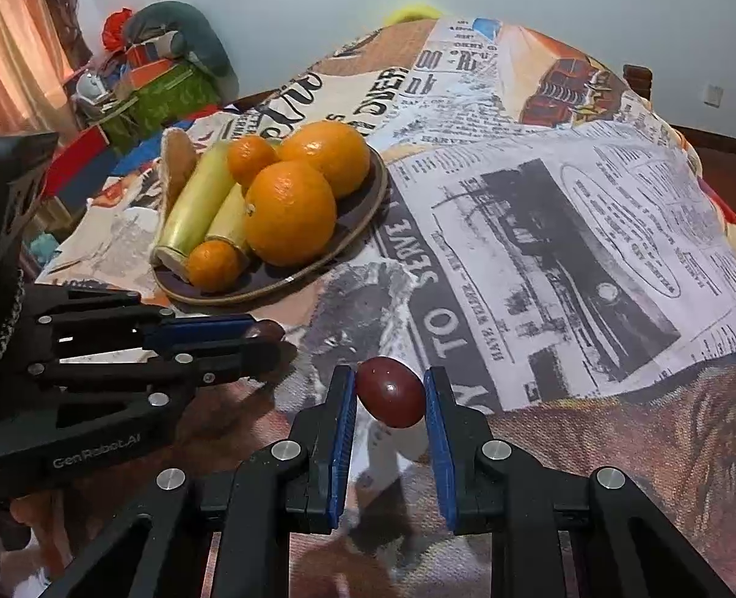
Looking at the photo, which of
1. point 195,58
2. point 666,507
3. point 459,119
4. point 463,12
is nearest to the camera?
point 666,507

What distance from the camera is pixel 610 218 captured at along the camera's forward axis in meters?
0.214

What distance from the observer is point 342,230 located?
0.234 m

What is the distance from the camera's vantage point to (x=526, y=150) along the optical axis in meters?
0.263

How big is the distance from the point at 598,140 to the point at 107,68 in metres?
2.057

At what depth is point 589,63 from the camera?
40.9 centimetres

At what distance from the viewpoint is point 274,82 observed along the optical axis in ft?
4.897

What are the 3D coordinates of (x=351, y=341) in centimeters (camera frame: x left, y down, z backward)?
(0.8, 2.0, -18.4)

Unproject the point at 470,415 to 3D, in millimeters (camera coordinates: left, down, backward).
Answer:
(-27, 31, -94)

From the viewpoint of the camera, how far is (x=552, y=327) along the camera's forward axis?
0.565 feet

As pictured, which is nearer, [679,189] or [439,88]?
[679,189]

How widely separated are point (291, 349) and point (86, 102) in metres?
1.990

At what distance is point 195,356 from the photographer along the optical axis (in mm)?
143

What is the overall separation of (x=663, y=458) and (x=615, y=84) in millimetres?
495

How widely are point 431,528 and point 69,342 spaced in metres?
0.173

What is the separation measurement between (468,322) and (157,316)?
148 mm

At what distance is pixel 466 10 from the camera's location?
3.437 ft

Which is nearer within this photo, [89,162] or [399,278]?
[399,278]

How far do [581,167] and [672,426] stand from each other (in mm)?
202

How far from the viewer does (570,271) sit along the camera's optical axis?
0.642 ft

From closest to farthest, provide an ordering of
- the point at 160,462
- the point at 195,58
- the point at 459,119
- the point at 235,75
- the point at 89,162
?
the point at 160,462 → the point at 459,119 → the point at 89,162 → the point at 195,58 → the point at 235,75

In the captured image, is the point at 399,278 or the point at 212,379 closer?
the point at 212,379

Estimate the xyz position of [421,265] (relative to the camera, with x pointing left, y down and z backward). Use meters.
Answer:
(-0.029, -0.018, -0.206)
